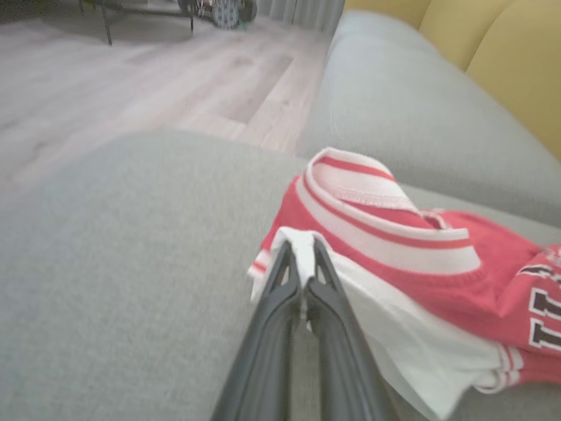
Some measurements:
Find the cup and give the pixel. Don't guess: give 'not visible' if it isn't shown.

not visible

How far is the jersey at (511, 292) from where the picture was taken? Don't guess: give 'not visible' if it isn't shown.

5.1 in

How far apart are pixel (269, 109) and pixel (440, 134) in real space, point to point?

36.7 in

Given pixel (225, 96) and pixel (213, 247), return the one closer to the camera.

Pixel (213, 247)

